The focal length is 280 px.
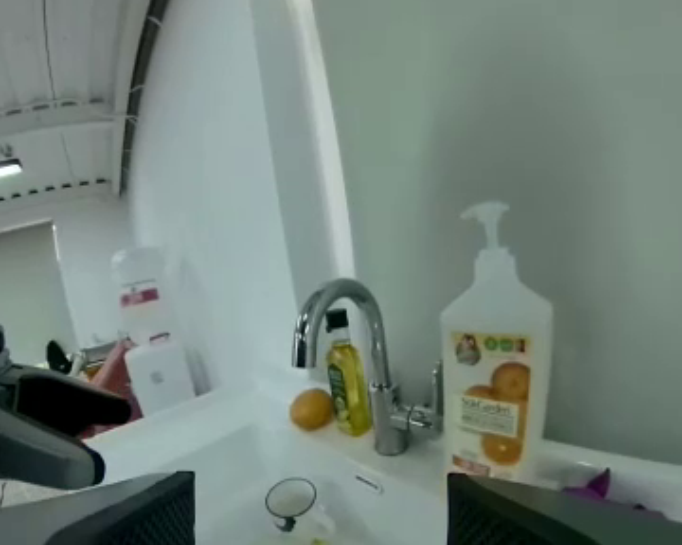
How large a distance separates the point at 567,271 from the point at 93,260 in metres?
4.473

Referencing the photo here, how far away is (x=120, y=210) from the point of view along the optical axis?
3274mm

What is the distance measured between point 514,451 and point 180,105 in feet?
4.692

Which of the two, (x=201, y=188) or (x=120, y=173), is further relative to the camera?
(x=120, y=173)

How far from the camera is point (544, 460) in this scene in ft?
0.792

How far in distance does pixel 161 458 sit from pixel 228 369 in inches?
24.89

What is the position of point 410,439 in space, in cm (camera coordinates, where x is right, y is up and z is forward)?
(10.4, -24.0, 36.4)

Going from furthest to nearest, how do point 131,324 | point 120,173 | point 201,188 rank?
point 120,173 → point 131,324 → point 201,188

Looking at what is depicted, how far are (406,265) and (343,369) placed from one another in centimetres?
25.4

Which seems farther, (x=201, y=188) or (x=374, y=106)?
(x=201, y=188)

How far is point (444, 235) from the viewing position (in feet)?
1.633

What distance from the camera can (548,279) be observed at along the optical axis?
1.238ft

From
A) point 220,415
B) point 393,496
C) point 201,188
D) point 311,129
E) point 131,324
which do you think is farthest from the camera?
point 131,324

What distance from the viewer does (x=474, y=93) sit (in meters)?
0.427

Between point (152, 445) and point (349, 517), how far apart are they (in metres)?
0.422

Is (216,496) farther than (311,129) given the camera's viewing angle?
No

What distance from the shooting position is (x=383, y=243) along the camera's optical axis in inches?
23.63

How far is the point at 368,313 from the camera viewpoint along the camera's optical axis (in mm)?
341

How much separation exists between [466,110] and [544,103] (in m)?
0.123

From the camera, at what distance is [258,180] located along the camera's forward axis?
0.634 metres

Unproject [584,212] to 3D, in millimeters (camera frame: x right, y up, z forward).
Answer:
(331, 96, 335)

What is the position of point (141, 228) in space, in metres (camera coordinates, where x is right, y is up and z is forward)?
(-1.798, 0.474, 2.319)

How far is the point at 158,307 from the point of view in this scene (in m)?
1.230
